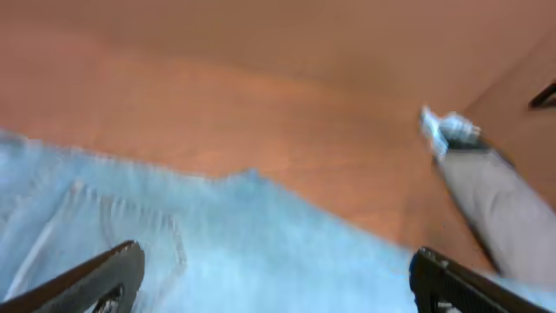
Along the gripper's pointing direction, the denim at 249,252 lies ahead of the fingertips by 0.214 m.
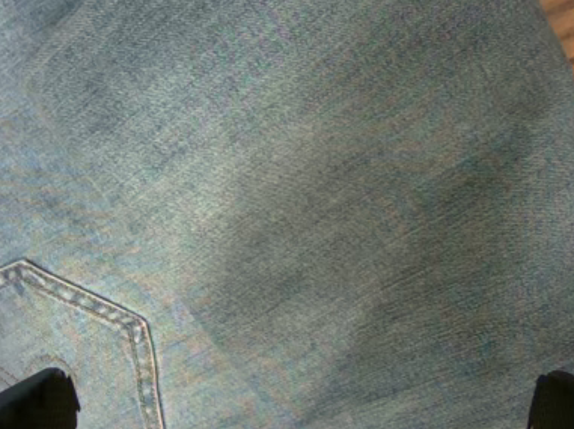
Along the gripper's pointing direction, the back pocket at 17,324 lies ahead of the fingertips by 0.130 m.
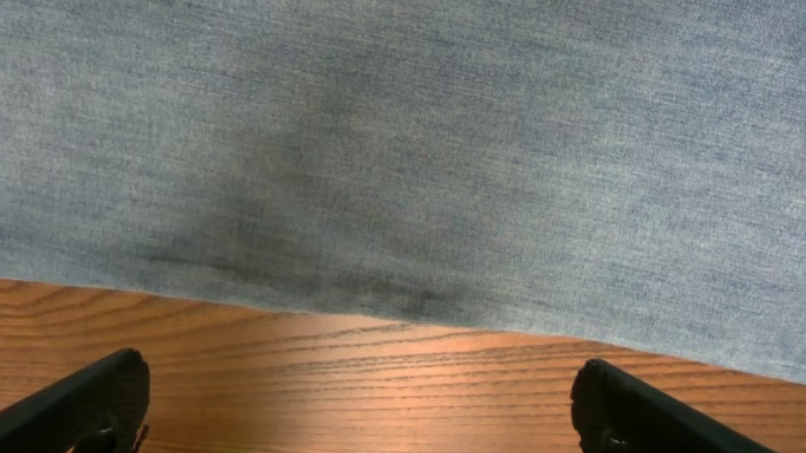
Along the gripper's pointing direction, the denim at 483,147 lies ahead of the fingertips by 0.112 m.
